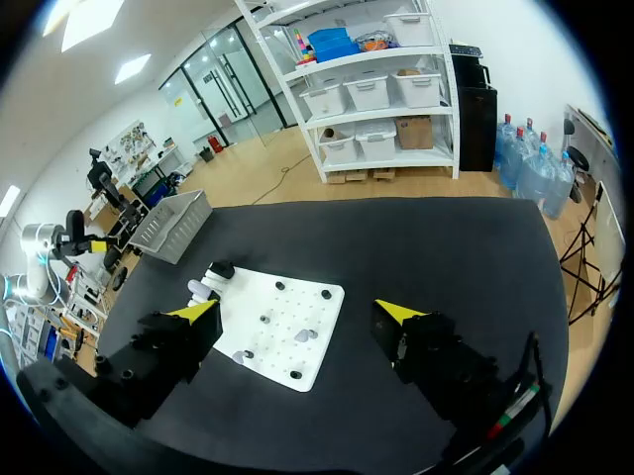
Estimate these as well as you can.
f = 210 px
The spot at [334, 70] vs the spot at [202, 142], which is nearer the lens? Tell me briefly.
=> Going with the spot at [334, 70].
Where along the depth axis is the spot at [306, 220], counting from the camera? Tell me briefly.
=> I'd say 0.42 meters.
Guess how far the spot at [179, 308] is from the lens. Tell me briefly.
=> About 0.39 meters.
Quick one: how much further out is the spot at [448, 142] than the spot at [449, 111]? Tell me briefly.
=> by 0.41 meters
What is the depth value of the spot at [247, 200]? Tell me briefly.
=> 2.16 meters, roughly.
